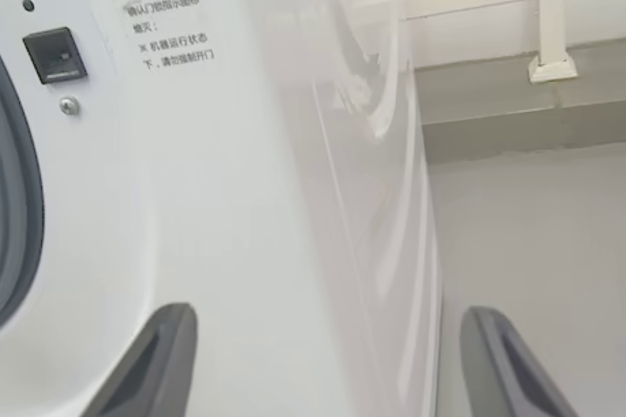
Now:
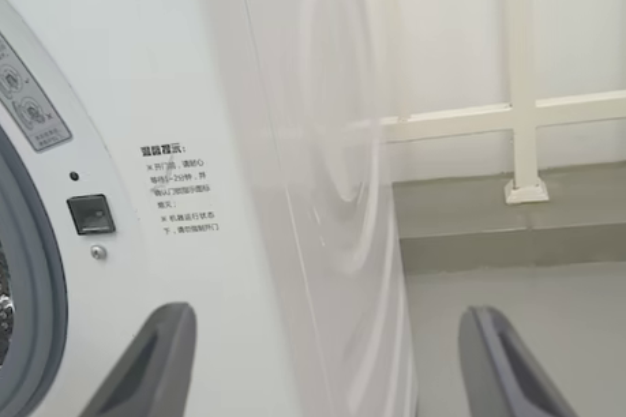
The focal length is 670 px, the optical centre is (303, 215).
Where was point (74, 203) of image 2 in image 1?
[32, 42]
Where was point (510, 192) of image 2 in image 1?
[536, 70]
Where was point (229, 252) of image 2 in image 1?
[229, 88]
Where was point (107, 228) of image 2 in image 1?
[76, 73]
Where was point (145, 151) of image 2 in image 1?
out of view
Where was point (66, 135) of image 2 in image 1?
out of view
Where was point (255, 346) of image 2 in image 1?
[270, 210]
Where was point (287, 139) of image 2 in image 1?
out of view
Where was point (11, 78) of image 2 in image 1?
out of view
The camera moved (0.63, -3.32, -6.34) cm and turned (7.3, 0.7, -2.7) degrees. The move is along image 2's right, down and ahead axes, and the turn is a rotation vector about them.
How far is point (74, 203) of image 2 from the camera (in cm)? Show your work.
Same point in image 1: (32, 42)
Lens distortion: small
Corrected for the turn = (32, 42) rotated by (-7.3, -0.7, 2.7) degrees = (36, 118)
Shift in y = 118 − 203 = -85 px
Pixels from centre = 118 − 215 = -97 px
Depth = (focal length × move down − pixels from centre × move ahead) ÷ shift = (670 × (-3.32) − (-97) × (-6.34)) ÷ (-85) = (-2224.4 − 614.98) ÷ (-85) = -2839.38 ÷ (-85) = 33.4 cm
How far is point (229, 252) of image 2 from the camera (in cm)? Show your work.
Same point in image 1: (229, 88)
Lens distortion: small
Corrected for the turn = (229, 88) rotated by (-7.3, -0.7, 2.7) degrees = (226, 171)
Shift in y = 171 − 252 = -81 px
Pixels from centre = 171 − 215 = -44 px
Depth = (focal length × move down − pixels from centre × move ahead) ÷ shift = (670 × (-3.32) − (-44) × (-6.34)) ÷ (-81) = (-2224.4 − 278.96) ÷ (-81) = -2503.36 ÷ (-81) = 30.9 cm
